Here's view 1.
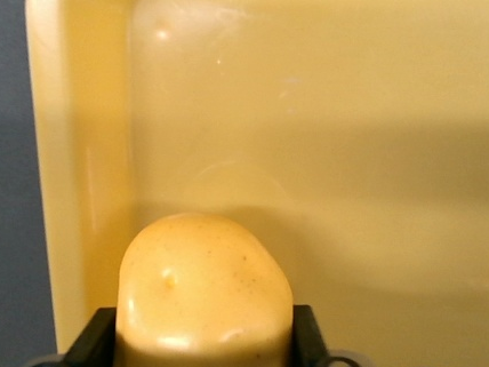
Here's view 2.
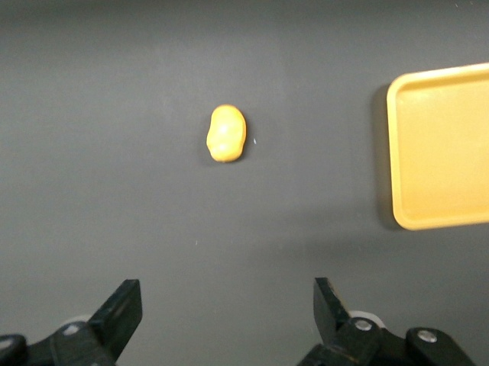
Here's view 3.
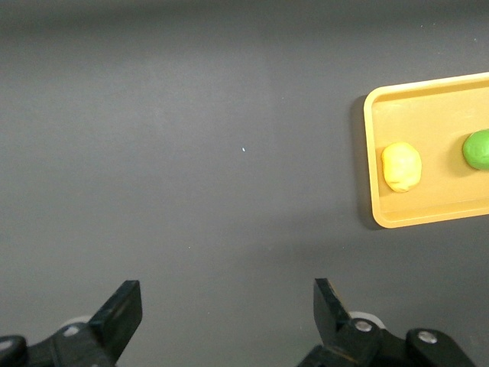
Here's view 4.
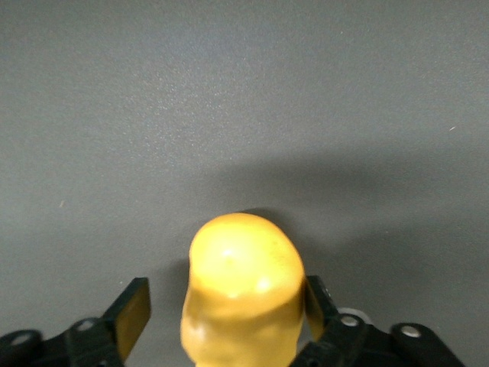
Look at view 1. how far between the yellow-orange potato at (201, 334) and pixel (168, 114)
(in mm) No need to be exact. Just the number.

85

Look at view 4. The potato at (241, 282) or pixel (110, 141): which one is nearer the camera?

potato at (241, 282)

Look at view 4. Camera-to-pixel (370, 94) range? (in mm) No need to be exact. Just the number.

164

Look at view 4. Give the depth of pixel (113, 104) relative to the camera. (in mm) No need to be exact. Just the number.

173

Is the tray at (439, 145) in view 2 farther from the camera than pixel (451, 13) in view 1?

Yes

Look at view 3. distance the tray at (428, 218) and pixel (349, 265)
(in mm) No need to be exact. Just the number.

175

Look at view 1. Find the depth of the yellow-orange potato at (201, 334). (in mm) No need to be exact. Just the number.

128

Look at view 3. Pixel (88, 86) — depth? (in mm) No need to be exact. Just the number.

546

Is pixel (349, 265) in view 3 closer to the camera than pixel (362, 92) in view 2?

No

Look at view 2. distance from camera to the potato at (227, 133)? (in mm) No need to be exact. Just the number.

482

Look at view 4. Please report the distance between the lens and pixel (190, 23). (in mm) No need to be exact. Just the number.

165

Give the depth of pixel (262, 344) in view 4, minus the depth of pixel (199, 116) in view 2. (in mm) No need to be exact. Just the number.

-398

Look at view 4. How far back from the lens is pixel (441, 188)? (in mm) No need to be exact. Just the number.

168

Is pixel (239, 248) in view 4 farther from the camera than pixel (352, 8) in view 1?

No

